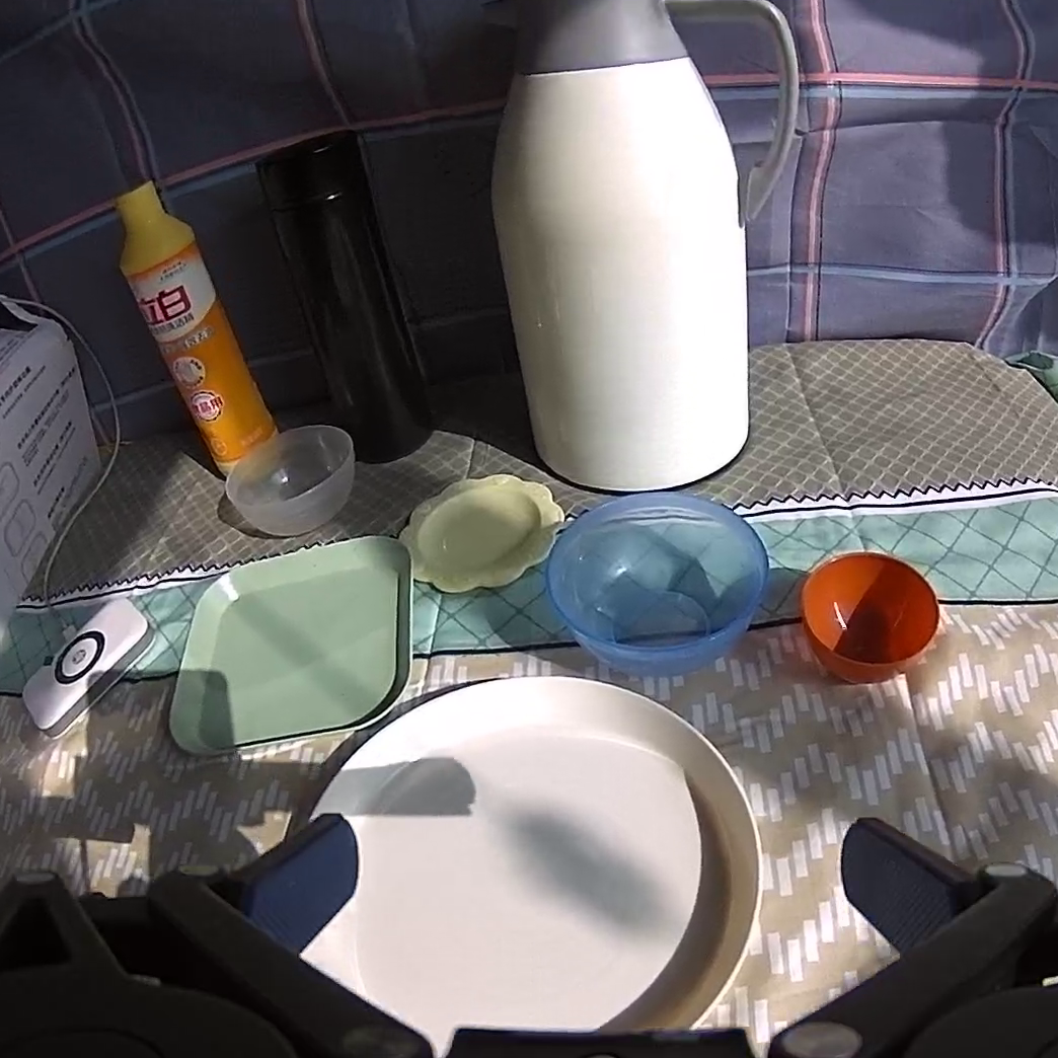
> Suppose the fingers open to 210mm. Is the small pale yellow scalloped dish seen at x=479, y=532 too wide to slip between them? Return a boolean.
False
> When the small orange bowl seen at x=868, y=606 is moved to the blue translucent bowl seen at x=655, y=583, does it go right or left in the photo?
left
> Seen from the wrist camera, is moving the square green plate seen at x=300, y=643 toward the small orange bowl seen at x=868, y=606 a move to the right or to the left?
right
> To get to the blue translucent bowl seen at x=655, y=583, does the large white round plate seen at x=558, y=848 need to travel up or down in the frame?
up
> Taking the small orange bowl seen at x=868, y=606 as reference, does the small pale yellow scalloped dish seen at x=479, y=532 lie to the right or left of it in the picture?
left
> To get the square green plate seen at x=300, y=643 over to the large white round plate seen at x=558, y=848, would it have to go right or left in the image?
right
